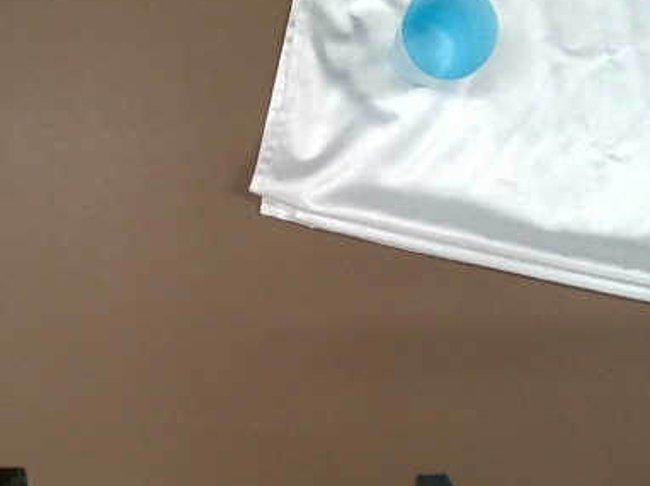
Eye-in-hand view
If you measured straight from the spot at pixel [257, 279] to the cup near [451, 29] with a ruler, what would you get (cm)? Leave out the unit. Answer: 27.8
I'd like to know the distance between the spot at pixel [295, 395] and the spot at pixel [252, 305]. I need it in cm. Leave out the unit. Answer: 9.3
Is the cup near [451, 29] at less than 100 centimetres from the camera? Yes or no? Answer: yes
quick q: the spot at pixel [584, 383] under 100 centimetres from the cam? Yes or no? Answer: yes
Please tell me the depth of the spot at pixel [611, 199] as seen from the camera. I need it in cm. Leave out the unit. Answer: 62.3
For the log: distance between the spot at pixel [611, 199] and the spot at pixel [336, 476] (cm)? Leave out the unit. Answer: 35.9
